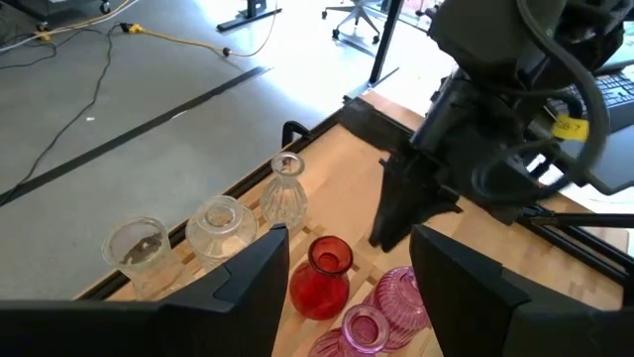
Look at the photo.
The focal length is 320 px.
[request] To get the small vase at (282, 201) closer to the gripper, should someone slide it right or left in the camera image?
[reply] right
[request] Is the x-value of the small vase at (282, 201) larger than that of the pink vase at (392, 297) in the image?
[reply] no
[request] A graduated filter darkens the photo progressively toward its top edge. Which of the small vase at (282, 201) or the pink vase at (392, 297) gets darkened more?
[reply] the small vase
